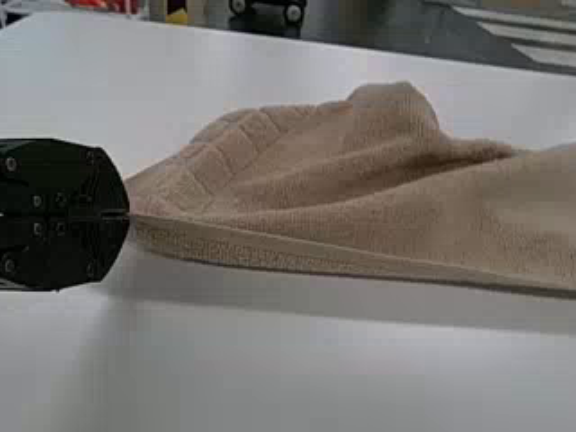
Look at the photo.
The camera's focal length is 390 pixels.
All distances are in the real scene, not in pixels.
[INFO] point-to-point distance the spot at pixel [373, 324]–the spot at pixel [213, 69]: 14 inches.
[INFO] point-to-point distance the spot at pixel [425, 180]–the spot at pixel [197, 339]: 7 inches.
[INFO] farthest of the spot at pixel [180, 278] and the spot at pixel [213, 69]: The spot at pixel [213, 69].
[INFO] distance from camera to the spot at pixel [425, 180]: 10 inches.
